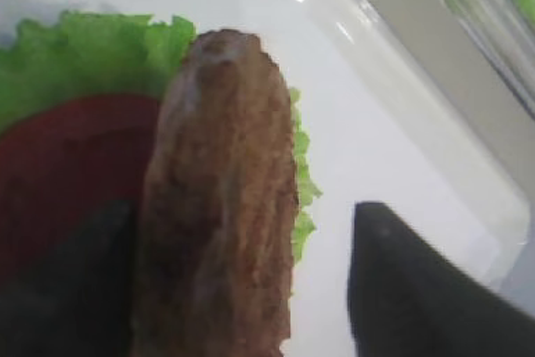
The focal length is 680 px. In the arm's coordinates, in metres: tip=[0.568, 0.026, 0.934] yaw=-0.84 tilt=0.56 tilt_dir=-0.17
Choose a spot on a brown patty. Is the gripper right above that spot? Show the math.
Brown patty: pixel (220, 206)
Spot straight below the gripper: (247, 251)
Gap right in the picture ≈ -0.011 m
Gap up in the picture ≈ 0.011 m
Picture right, in the arm's axes = (cos(yaw), sin(yaw)) = (cos(-0.84), sin(-0.84)) = (0.667, -0.745)
Picture up, in the arm's axes = (-sin(yaw), cos(yaw)) = (0.745, 0.667)
Move = gap right · picture right + gap up · picture up = -0.011 · (0.667, -0.745) + 0.011 · (0.745, 0.667) = (0.001, 0.016) m
Target = tip + move = (0.568, 0.026) + (0.001, 0.016) = (0.569, 0.042) m
Distance to move = √(0.001² + 0.016²) = 0.016 m
Lined up (within 0.02 m)? 0.016 < 0.02, so yes
